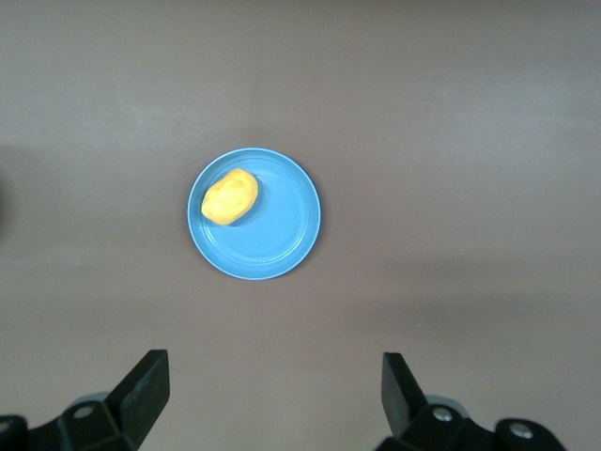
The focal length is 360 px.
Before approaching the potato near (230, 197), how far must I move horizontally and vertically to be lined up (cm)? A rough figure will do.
left 9; up 6
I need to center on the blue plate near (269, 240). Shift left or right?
left
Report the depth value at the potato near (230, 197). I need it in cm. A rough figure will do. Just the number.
51
